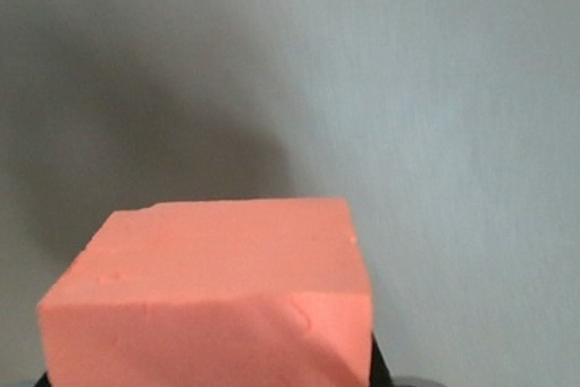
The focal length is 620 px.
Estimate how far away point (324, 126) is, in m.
0.221
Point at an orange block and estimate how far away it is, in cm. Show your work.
Position in the image: (208, 325)
Edge pixels: (45, 345), (370, 345)
Size in pixels = 370 − 45 = 325 px
Real size ≈ 5.9 cm
Depth = focal length × real size ÷ size in pixels = 620 × 5.9 ÷ 325 = 11.3 cm
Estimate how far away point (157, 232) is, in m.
0.146
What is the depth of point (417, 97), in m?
0.220
